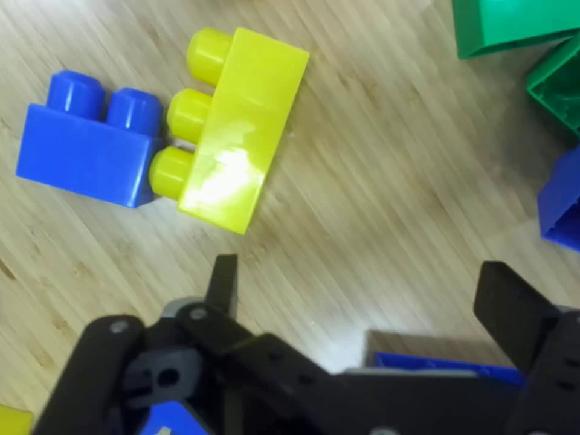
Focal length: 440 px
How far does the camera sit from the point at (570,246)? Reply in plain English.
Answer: The estimated depth of the point at (570,246) from the camera is 21.4 cm.
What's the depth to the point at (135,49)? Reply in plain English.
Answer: Looking through the camera, the point at (135,49) is about 24.1 cm away.
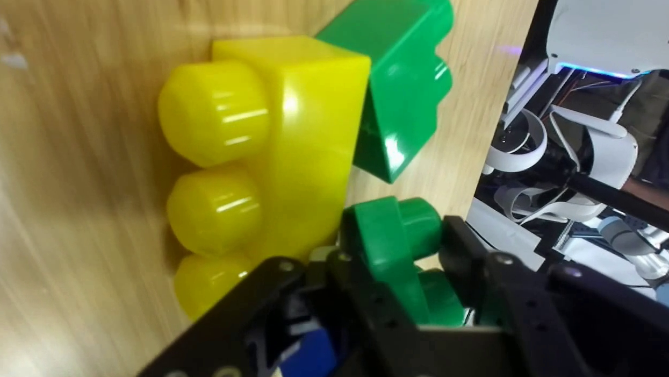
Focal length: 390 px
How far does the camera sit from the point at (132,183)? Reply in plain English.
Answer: The estimated depth of the point at (132,183) from the camera is 11.4 cm.
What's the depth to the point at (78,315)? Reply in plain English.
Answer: Looking through the camera, the point at (78,315) is about 12.0 cm away.
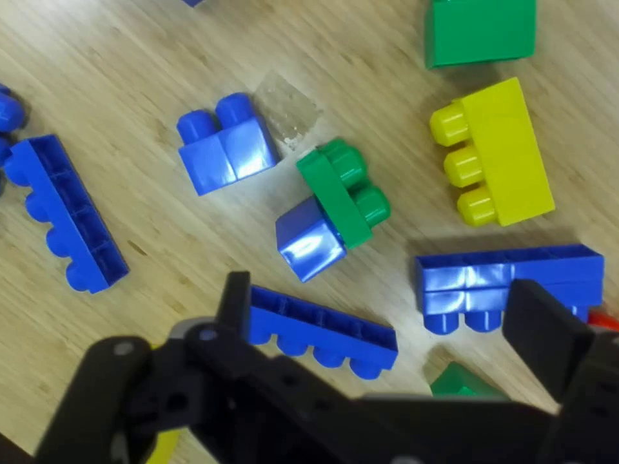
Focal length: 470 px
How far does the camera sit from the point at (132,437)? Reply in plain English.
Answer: The estimated depth of the point at (132,437) from the camera is 10.5 cm.
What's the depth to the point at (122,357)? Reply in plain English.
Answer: Looking through the camera, the point at (122,357) is about 10.1 cm away.
